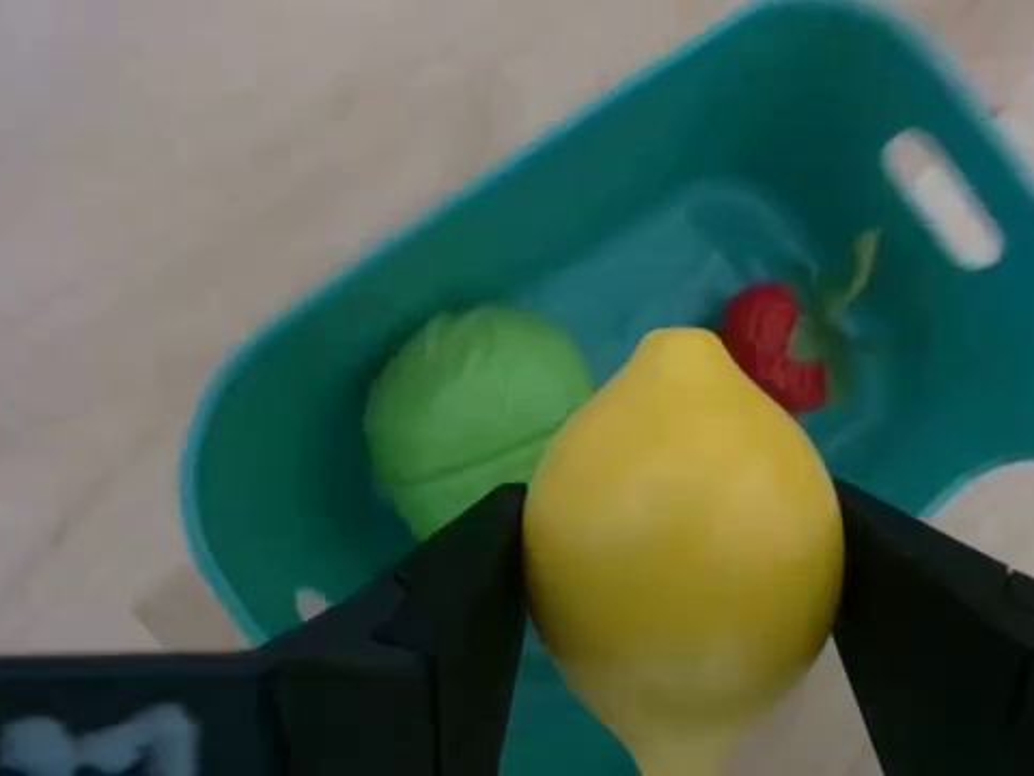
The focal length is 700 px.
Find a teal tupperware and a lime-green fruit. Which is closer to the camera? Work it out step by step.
Teal tupperware: at (709, 186), depth ≈ 18.1 cm
Lime-green fruit: at (483, 384), depth ≈ 13.0 cm
Compare the depths: 13.0 < 18.1
Closer to the camera: lime-green fruit
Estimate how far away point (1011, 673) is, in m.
0.060
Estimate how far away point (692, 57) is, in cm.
13.3
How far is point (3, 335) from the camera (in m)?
0.154
